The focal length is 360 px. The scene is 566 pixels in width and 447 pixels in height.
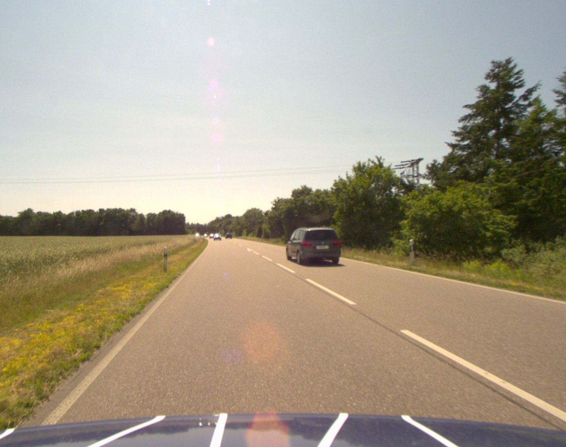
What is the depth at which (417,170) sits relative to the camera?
41.3 m

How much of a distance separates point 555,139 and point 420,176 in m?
9.70

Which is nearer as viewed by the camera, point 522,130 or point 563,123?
point 563,123

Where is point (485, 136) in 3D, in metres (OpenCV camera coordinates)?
(14.71, -6.46, 29.98)

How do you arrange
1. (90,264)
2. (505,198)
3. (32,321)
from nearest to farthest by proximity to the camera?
(32,321)
(90,264)
(505,198)

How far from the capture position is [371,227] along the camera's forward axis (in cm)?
2769

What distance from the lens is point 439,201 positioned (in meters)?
19.1

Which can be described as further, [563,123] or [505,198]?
[505,198]

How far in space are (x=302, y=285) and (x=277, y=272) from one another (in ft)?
12.2

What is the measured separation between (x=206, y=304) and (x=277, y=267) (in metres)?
8.51

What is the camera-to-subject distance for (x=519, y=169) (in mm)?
26311

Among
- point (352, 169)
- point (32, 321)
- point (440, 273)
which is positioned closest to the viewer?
point (32, 321)

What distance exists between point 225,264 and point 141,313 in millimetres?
11624

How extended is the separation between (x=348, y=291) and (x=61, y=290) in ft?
27.6

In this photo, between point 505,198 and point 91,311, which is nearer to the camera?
point 91,311

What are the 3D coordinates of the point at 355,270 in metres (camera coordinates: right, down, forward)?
(2.71, 1.88, 14.73)

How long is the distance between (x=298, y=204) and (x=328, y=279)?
34.4 metres

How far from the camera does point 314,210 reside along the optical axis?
46.0 meters

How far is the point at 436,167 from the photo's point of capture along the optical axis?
35625mm

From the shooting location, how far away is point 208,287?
35.5 ft

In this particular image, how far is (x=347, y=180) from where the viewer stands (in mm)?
30465

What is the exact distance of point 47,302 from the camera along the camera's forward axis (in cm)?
803

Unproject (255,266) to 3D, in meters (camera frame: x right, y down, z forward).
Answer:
(-1.43, 2.10, 16.96)
